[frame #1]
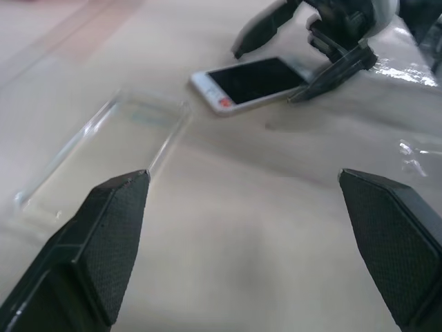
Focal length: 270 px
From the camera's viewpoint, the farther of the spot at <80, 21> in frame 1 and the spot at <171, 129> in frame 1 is the spot at <80, 21> in frame 1.
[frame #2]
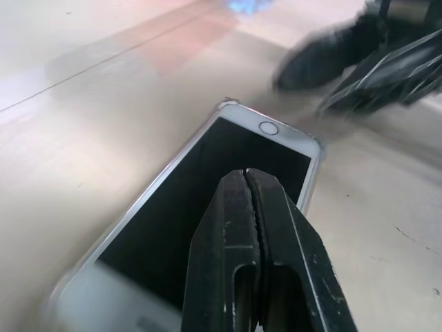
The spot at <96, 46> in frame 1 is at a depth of 0.252 m.
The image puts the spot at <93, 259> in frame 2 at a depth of 0.085 m.
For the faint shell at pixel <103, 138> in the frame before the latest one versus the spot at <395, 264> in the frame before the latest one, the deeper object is the faint shell at pixel <103, 138> in the frame before the latest one.
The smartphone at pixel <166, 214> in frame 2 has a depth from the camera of 0.100 m.
